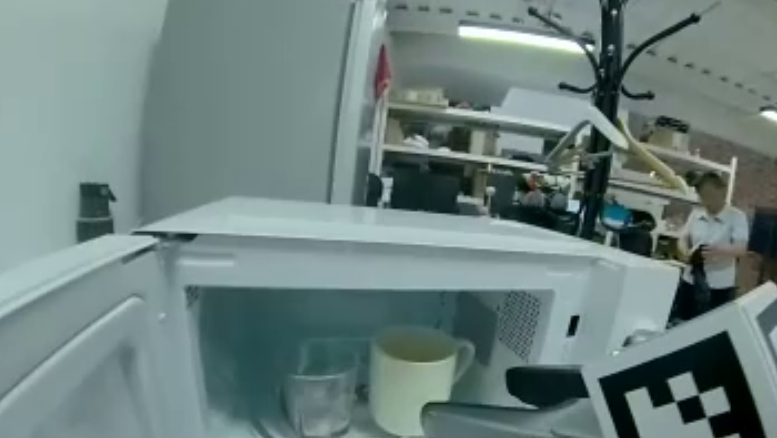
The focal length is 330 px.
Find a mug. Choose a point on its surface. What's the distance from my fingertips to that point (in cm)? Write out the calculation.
Where the fingertips would meet: at (460, 421), depth ≈ 11.0 cm
Mug: at (409, 381), depth ≈ 29.7 cm
Forward = object depth − fingertip depth = 29.7 − 11.0 = 18.7 cm
Right of the fingertips ≈ -3.3 cm
Down from the fingertips ≈ 5.1 cm
Distance = √(forward² + right² + down²) = √(18.7² + (-3.3)² + 5.1²) = 19.7 cm
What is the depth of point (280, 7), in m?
0.62
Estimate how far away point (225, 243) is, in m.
0.18
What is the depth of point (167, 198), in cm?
69.7
